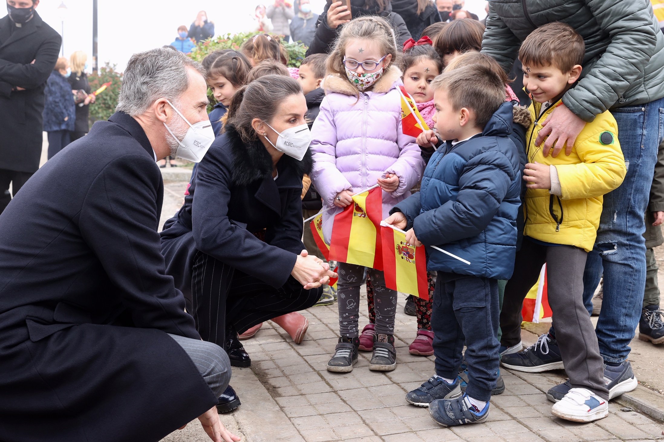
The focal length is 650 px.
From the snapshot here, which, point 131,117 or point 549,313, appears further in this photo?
point 549,313

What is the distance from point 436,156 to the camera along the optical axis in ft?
10.7

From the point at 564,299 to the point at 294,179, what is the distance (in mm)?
1523

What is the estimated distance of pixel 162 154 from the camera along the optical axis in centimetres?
270

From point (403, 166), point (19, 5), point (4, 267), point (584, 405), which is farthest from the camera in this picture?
point (19, 5)

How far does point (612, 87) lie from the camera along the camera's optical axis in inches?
117

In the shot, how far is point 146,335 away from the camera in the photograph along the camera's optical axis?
234 centimetres

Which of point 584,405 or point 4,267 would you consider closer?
point 4,267

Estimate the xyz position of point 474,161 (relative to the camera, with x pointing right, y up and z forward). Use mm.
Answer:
(652, 270, 2986)

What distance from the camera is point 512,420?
3.09m

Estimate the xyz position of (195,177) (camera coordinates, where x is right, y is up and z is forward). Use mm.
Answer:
(-718, 227, 3447)

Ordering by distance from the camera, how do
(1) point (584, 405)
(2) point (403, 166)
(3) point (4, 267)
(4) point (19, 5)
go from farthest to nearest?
(4) point (19, 5)
(2) point (403, 166)
(1) point (584, 405)
(3) point (4, 267)

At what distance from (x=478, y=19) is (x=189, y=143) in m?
5.43

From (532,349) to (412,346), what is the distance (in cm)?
69

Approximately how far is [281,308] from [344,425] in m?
0.80

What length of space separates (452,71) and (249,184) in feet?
3.83

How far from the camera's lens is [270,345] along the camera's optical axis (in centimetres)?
418

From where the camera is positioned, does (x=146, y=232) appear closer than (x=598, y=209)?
Yes

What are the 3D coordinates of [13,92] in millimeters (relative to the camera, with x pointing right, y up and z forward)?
(-2993, 1211, 6141)

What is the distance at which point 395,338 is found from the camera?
425cm

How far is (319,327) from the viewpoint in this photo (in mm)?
4496

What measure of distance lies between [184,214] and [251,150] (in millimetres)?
559

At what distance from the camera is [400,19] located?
5.27m
